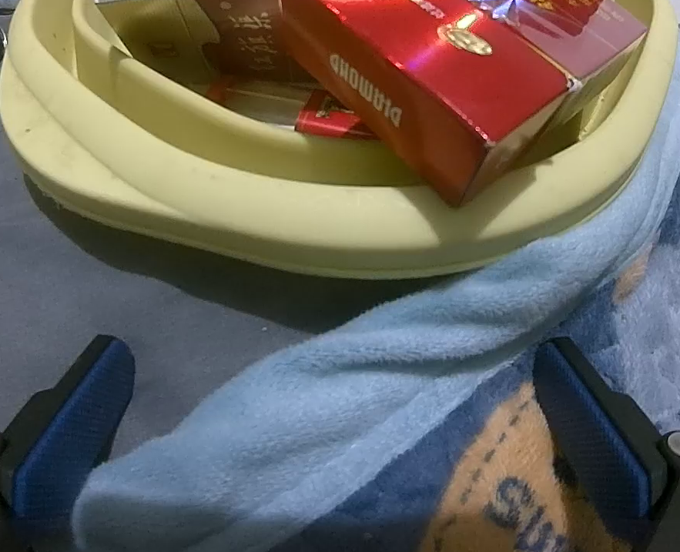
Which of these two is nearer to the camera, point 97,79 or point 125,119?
point 125,119

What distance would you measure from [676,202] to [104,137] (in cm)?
17.3

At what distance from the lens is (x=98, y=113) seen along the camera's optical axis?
0.100 meters

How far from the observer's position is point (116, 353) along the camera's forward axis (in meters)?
0.097

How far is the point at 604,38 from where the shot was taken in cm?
8.7

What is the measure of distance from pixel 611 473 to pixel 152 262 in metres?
0.119

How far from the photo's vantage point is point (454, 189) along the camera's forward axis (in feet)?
0.270

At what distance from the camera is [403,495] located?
0.304 feet

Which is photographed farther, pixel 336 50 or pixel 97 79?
pixel 97 79

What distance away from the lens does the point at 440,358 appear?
0.092 metres

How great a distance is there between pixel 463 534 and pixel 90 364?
87 millimetres

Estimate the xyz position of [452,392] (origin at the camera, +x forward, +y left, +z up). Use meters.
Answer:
(0.097, -0.024, -0.025)

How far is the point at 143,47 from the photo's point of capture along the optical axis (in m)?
0.118

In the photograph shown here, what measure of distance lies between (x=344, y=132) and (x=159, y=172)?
1.61 inches

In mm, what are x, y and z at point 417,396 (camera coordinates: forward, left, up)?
(94, -16, -25)

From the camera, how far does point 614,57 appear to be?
86 mm

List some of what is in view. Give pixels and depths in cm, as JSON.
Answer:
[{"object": "shiny Diamond carton", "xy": [450, 70], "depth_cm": 7.5}, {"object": "pale blue towel", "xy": [413, 378], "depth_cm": 9.3}]

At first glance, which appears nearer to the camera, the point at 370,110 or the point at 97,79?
the point at 370,110
